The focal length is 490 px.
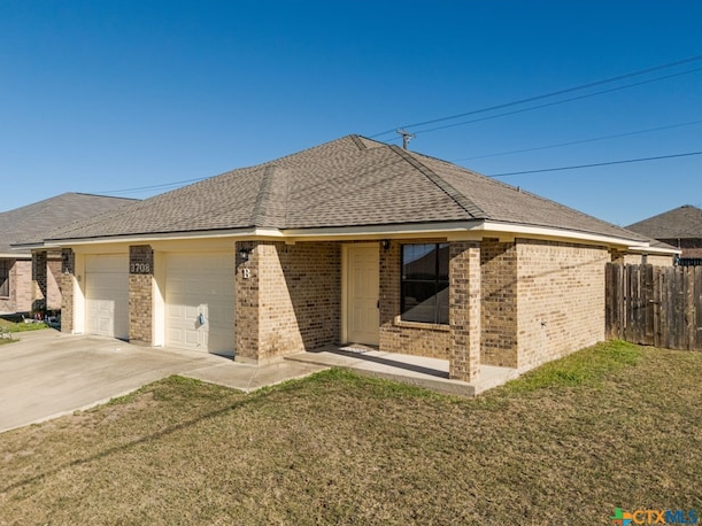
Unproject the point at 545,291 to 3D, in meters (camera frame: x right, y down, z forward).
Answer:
(3.87, 0.56, 9.72)

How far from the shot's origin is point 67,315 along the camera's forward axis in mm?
14059

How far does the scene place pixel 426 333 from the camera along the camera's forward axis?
32.0 feet

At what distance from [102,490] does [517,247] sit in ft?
23.9

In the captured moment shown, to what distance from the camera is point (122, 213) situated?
1483cm

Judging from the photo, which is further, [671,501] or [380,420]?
[380,420]

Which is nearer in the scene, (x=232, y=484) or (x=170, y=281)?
(x=232, y=484)

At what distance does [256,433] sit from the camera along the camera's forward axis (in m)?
6.09

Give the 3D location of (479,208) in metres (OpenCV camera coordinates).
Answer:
(2.07, -0.88, 7.86)

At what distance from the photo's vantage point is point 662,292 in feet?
38.8

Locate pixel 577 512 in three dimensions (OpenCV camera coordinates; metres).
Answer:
(1.97, 2.18, 4.23)

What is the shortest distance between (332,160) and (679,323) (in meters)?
9.61

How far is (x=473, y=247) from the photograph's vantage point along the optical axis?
25.6 feet

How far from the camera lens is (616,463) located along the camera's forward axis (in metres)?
5.19

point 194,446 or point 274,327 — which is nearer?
point 194,446

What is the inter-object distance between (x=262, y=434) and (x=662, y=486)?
171 inches

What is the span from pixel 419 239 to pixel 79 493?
7029 mm

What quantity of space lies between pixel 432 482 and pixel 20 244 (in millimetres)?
19448

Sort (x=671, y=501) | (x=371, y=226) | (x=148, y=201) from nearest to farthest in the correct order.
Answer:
(x=671, y=501)
(x=371, y=226)
(x=148, y=201)

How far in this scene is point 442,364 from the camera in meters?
9.05

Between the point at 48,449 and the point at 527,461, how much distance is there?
557cm

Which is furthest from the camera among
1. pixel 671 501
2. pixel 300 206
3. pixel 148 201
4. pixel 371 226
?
pixel 148 201

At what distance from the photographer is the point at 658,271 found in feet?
38.8
